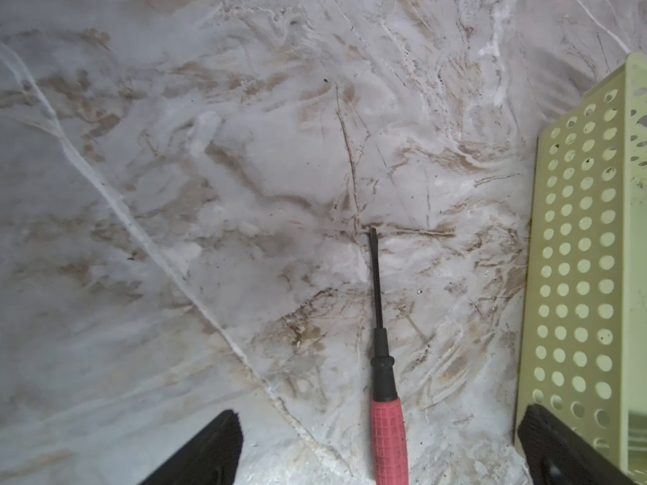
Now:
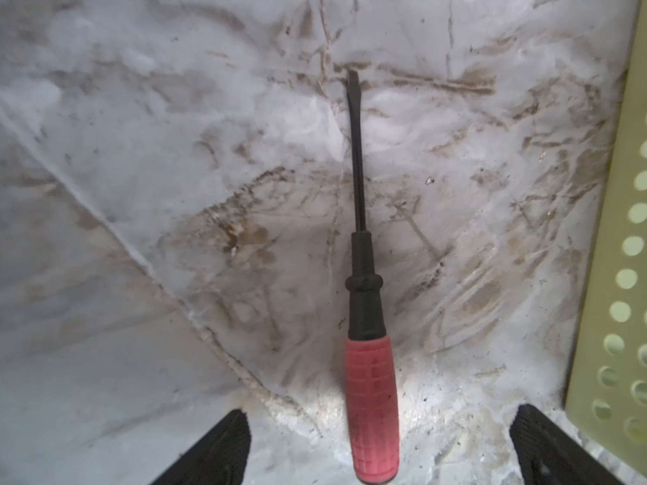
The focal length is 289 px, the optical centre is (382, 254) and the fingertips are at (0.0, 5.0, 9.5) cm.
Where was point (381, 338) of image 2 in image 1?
[395, 398]
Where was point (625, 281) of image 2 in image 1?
[540, 353]
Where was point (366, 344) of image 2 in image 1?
[386, 402]
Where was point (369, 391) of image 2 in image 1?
[389, 435]
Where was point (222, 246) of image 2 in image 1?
[291, 341]
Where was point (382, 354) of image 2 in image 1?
[396, 408]
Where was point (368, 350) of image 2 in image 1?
[387, 406]
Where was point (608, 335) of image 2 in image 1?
[534, 390]
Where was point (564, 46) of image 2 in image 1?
[494, 207]
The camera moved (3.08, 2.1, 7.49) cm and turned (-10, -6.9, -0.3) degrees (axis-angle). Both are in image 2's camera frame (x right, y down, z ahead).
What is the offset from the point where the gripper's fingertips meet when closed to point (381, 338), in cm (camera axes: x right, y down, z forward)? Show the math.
In image 1: (395, 398)
Lens distortion: small
With the camera's turn undone = (395, 398) rotated by (10, 6.9, 0.3) degrees = (428, 341)
Shift in x = 428 - 381 = 47 px
Pixels from centre = 428 - 382 = 46 px
Depth = (focal length * move right - pixels from centre * move ahead) / shift = (289 * 3.08 - 46 * 7.49) / 47 = (890.12 - 344.54) / 47 = 545.58 / 47 = 11.6 cm
Right of the camera ~ 0.0 cm
Down from the camera ~ 3.2 cm
From the fingertips = (right, down, depth) - fingertips = (0.0, 3.2, 11.6) - (0.0, 5.0, 9.5) = (0.0, -1.8, 2.1) cm
Is that point where the fingertips would close? no
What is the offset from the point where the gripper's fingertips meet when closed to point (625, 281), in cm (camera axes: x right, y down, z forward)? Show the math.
In image 1: (540, 353)
Lens distortion: small
With the camera's turn undone = (540, 353) rotated by (10, 6.9, 0.3) degrees = (580, 305)
Shift in x = 580 - 625 = -45 px
Pixels from centre = 580 - 382 = 198 px
Depth = (focal length * move right - pixels from centre * move ahead) / shift = (289 * 3.08 - 198 * 7.49) / (-45) = (890.12 - 1483.02) / (-45) = -592.9 / (-45) = 13.2 cm
Right of the camera ~ 11.2 cm
Down from the camera ~ 1.1 cm
From the fingertips = (right, down, depth) - fingertips = (11.2, 1.1, 13.2) - (0.0, 5.0, 9.5) = (11.2, -3.9, 3.7) cm
Is that point where the fingertips would close? no
